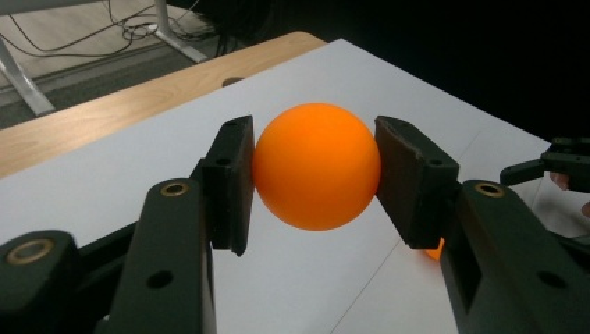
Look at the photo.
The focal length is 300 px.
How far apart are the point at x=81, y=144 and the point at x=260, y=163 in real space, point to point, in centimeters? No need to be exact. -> Roughly 34 centimeters in a straight line.
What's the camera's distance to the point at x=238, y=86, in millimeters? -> I'd estimate 436 millimeters.
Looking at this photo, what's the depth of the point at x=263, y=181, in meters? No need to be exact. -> That's 0.10 meters.
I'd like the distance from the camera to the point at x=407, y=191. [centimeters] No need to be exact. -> 9 centimeters or so.
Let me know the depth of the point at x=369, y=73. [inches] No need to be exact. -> Maybe 21 inches.
